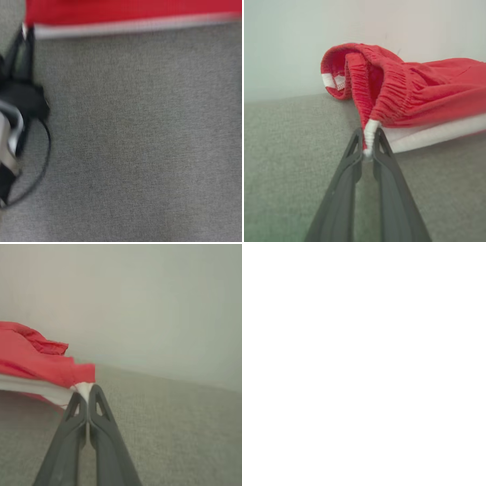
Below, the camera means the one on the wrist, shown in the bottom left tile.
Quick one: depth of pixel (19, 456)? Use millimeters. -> 112mm
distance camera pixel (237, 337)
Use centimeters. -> 42.7cm
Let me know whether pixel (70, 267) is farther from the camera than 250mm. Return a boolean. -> true
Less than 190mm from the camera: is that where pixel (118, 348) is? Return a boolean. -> false
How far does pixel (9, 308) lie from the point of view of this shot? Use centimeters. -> 41.3cm
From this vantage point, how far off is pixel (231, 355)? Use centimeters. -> 44.5cm
